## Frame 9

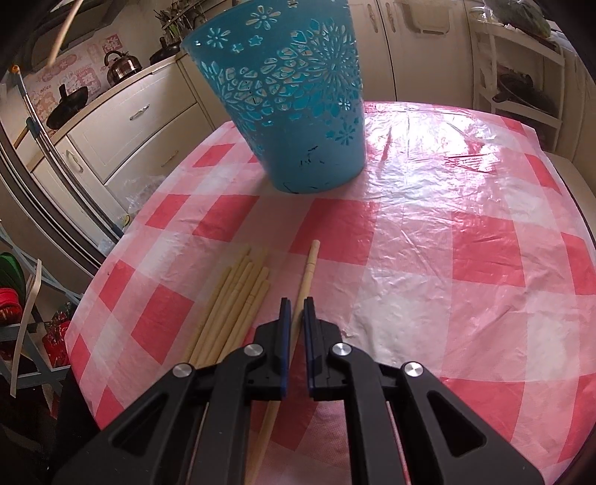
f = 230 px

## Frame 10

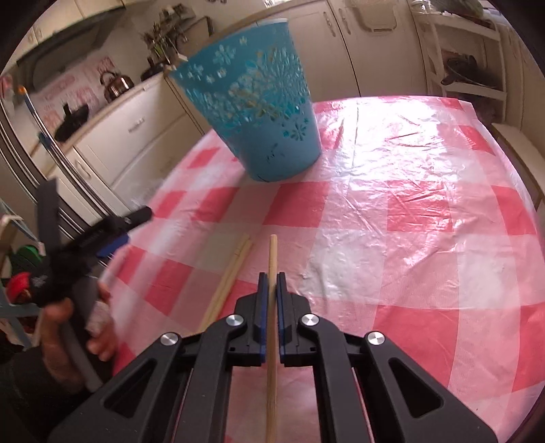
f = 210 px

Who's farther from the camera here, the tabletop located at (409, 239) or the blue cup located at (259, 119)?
the blue cup
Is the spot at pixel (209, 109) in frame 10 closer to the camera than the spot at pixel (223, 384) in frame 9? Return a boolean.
false
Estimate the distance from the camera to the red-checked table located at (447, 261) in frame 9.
0.116 m
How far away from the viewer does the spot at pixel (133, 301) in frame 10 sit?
0.193 m
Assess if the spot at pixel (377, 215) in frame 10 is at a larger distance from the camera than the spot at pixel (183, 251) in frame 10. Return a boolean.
false
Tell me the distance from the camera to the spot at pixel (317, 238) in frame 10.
0.157 m
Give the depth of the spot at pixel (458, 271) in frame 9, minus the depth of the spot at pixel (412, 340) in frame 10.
0.026 m
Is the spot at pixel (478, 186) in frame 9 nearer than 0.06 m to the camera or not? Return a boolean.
false
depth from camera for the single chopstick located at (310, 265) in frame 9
0.145 m
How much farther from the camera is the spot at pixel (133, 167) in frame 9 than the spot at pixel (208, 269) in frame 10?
0.667 m
